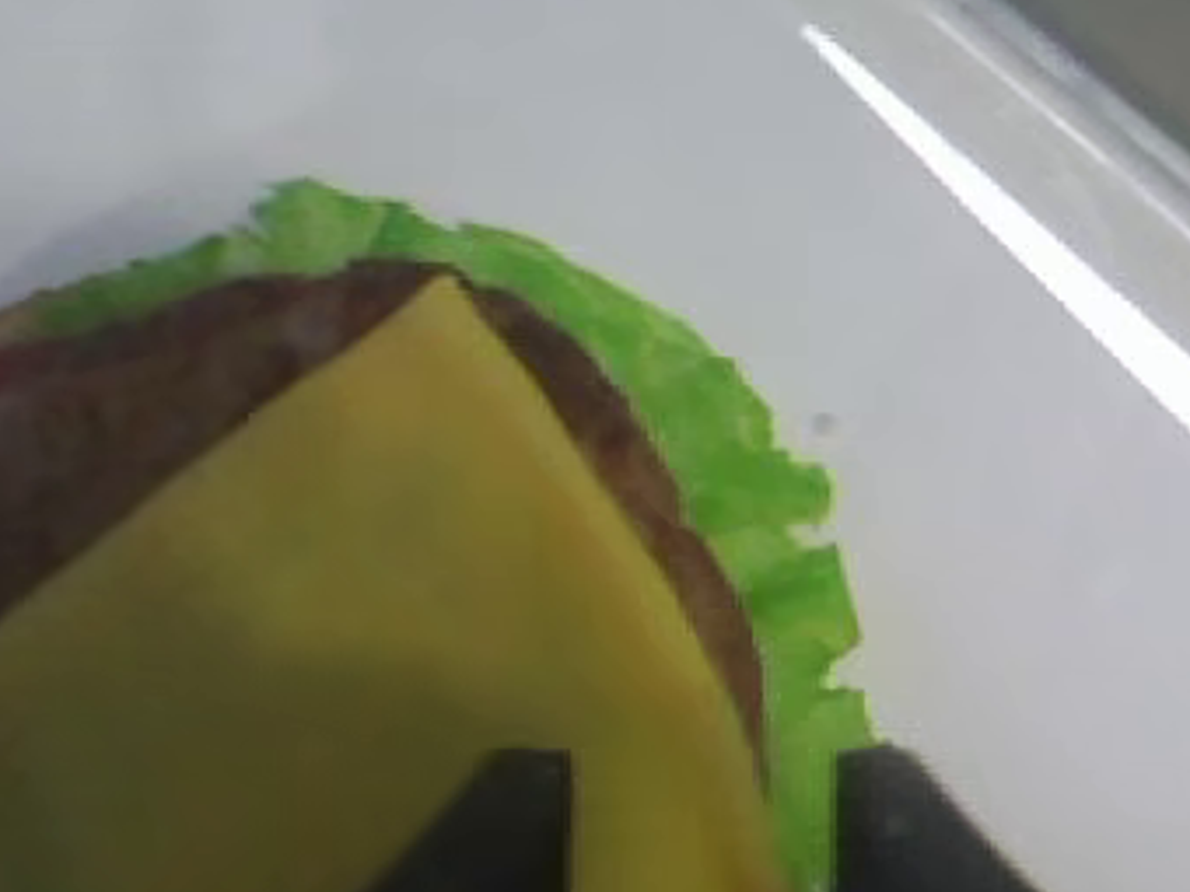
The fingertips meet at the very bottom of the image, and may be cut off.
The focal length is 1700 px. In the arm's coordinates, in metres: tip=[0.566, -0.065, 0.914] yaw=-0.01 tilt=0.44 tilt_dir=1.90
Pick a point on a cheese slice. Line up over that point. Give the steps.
Cheese slice: pixel (187, 753)
Going straight down, the gripper lands at: (753, 815)
Gap right in the image ≈ -0.053 m
Gap up in the image ≈ 0.005 m
Image right, in the arm's axes = (cos(yaw), sin(yaw)) = (cos(-0.01), sin(-0.01)) = (1.000, -0.010)
Image up, in the arm's axes = (-sin(yaw), cos(yaw)) = (0.010, 1.000)
Move = gap right × image right + gap up × image up = -0.053 × (1.000, -0.010) + 0.005 × (0.010, 1.000) = (-0.053, 0.006) m
New position = tip + move = (0.566, -0.065) + (-0.053, 0.006) = (0.513, -0.059) m
Length of the move = √((-0.053)² + 0.006²) = 0.053 m
Lined up to begin with (within 0.02 m)? 0.053 ≥ 0.02, so no
